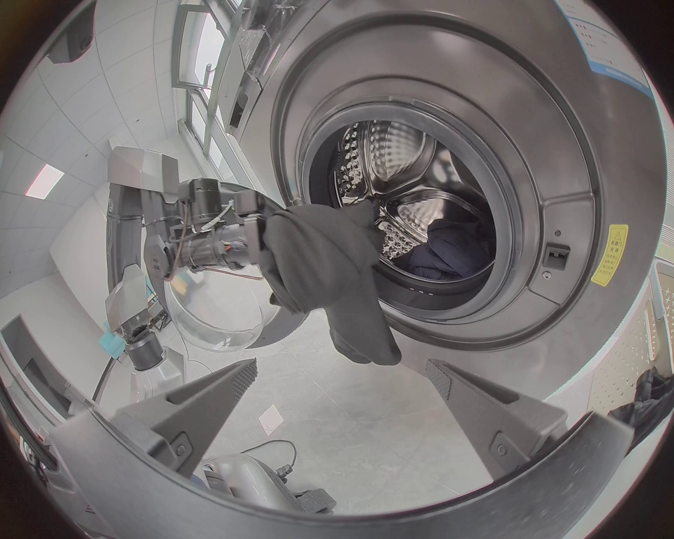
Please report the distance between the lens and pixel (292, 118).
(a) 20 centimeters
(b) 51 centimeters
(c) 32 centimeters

a

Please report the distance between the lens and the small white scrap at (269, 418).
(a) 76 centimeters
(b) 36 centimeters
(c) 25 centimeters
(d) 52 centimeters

d

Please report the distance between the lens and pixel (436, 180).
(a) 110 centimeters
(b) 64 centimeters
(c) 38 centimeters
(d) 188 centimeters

c

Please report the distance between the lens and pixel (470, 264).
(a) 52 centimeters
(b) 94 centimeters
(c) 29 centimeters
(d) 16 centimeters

c

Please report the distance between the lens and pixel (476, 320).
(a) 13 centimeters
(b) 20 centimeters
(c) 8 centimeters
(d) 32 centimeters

b

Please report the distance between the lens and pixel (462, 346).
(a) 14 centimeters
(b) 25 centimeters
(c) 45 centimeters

b

